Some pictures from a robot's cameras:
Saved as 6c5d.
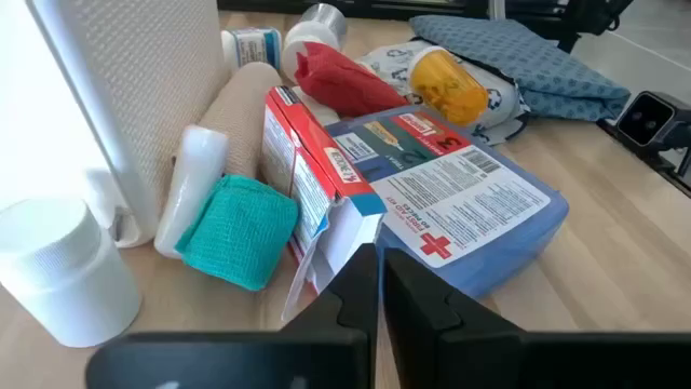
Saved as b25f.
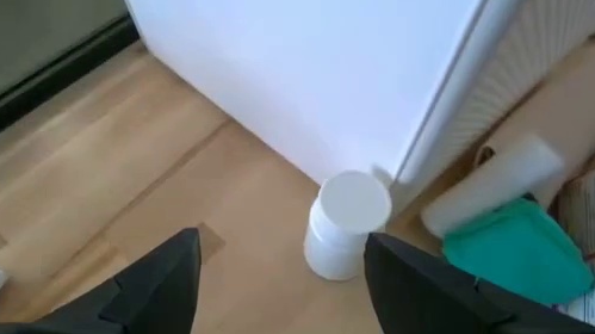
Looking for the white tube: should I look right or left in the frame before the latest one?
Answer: left
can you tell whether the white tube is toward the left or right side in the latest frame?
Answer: right
